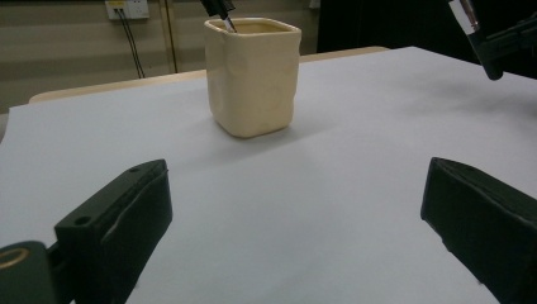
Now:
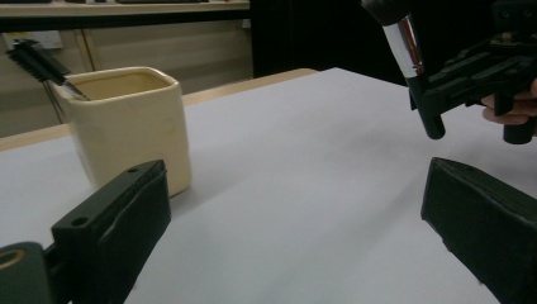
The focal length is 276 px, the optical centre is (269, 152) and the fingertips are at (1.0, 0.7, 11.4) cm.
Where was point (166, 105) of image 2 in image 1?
[291, 46]
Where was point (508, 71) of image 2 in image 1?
out of view
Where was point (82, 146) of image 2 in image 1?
[224, 73]
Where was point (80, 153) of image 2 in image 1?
[214, 83]
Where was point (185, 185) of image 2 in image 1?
[286, 124]
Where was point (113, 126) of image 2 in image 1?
[253, 57]
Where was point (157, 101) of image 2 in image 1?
[286, 42]
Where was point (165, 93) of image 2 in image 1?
[292, 35]
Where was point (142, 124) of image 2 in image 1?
[271, 60]
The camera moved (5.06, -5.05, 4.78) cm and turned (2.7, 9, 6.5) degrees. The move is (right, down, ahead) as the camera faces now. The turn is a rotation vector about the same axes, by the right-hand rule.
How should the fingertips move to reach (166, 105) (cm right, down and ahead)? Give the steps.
In image 1: (291, 46)
Lens distortion: small
Corrected for the turn = (291, 46) rotated by (-2.7, -9, -6.5) degrees = (236, 61)
Disparity in x = 236 - 166 = 70 px
Pixels from centre = 236 - 269 = -33 px
Depth = (focal length * move right - pixels from centre * move ahead) / disparity = (276 * 5.06 - (-33) * 4.78) / 70 = (1396.56 - (-157.74)) / 70 = 1554.3 / 70 = 22.2 cm
Right of the camera = (x - centre x) * depth / focal length = (166 - 269) * 22.2 / 276 = -8.3 cm
Down from the camera = (y - centre y) * depth / focal length = (105 - 152) * 22.2 / 276 = -3.8 cm
From the fingertips = (right, down, depth) - fingertips = (-8.3, -3.8, 22.2) - (1.0, 0.7, 11.4) = (-9.3, -4.5, 10.8) cm
Is that point where the fingertips would close? no
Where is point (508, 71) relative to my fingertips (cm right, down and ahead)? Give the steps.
In image 1: out of view, so can't triangulate
Depth ~ 22.3 cm
Right of the camera ~ 19.6 cm
Down from the camera ~ -6.6 cm
From the fingertips = (right, down, depth) - fingertips = (19.6, -6.6, 22.3) - (1.0, 0.7, 11.4) = (18.6, -7.3, 10.9) cm
Is that point where the fingertips would close? no
